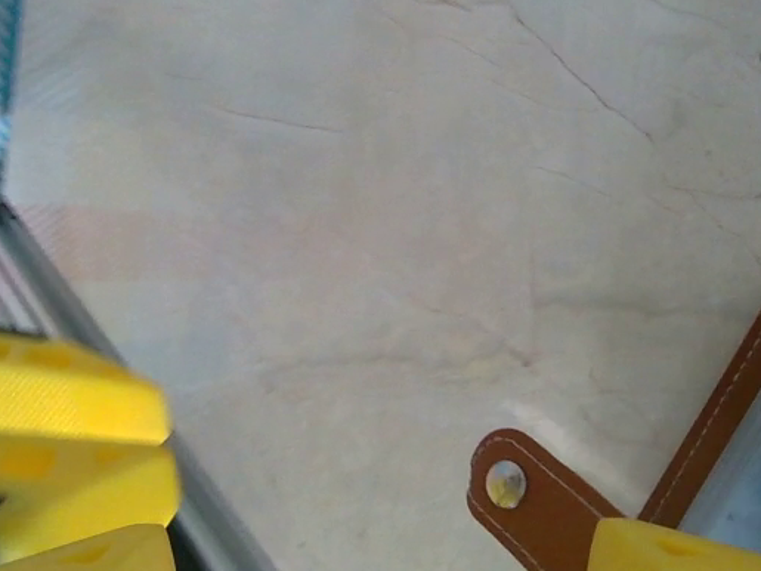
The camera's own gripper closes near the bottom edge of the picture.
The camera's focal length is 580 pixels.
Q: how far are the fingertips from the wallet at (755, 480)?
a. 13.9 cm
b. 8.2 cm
b
